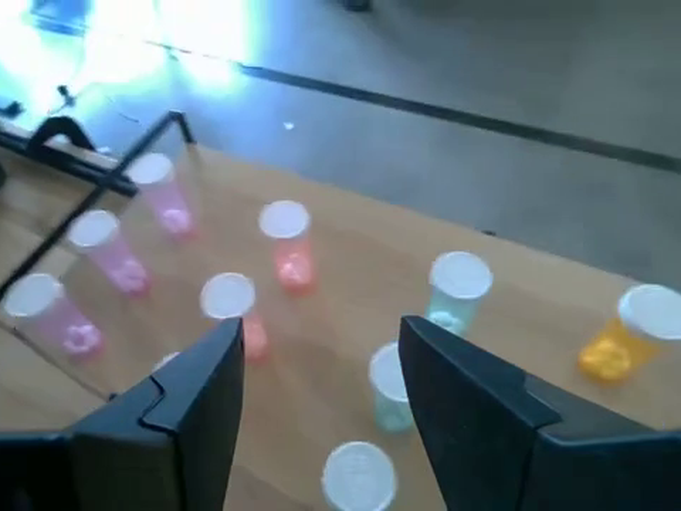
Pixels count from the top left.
Teleop check — nudging the hand 70 millimeters forward, would it still be short of the white cap seen at column 359, row 476?

No

Relative to the claw's center line in the wrist camera, how far up or down is the white cap seen at column 359, row 476 in millimetres? No need to be exact. Number only. Positive means down.

84

Work out how far left or right the white cap seen at column 359, row 476 is from the claw. In millimetres, please. No need to be exact. Number only. Use signs: + is right.

17

